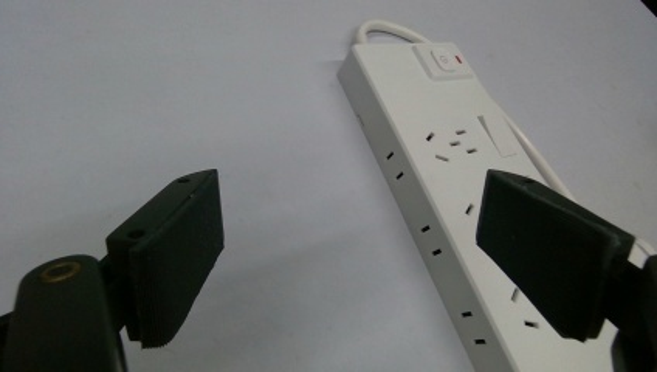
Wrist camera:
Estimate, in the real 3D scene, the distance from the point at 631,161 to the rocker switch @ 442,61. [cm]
20.4 centimetres.
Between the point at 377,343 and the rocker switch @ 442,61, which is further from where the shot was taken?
The rocker switch @ 442,61.
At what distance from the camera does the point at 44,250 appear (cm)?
12.7 centimetres.
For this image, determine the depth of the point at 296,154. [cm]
18.1 centimetres.
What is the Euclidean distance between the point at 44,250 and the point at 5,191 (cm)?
2.9 centimetres.
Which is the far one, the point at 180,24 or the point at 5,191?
The point at 180,24.
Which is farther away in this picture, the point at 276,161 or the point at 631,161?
The point at 631,161.
